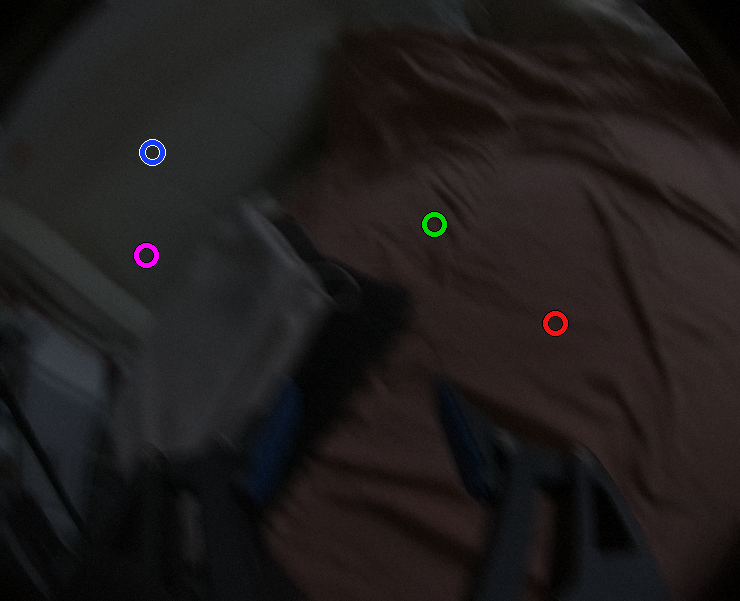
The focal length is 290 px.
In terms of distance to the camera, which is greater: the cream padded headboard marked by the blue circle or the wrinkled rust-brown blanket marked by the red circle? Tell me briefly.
The cream padded headboard is the more distant one.
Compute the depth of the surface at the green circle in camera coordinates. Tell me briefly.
I'd say 31.8 centimetres.
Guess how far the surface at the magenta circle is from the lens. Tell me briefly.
The surface at the magenta circle sits about 47.8 centimetres away.
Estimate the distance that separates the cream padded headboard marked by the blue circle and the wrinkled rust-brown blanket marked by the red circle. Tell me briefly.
approx 72.8 centimetres
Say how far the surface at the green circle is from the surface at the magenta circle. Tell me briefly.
56.4 centimetres
